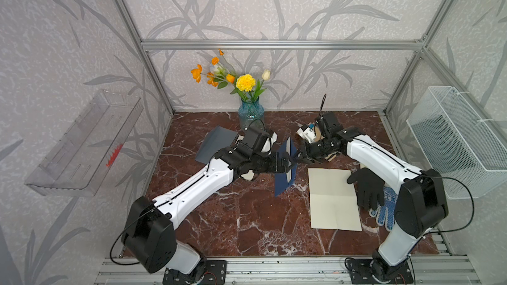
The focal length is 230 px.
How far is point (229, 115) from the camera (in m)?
1.217
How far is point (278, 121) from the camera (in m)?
1.188
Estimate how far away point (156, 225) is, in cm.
41.0
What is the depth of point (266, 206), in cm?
90.1
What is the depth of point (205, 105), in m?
1.252
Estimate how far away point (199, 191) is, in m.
0.488
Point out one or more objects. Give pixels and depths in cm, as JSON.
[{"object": "cream unfolded paper sheet", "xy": [335, 210], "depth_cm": 88.7}, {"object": "blue glass vase", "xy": [251, 115], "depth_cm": 104.7}]
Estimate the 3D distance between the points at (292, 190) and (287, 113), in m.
0.442
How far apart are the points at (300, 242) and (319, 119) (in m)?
0.449
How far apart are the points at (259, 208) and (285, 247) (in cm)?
17.3
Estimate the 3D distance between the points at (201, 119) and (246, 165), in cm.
69.8
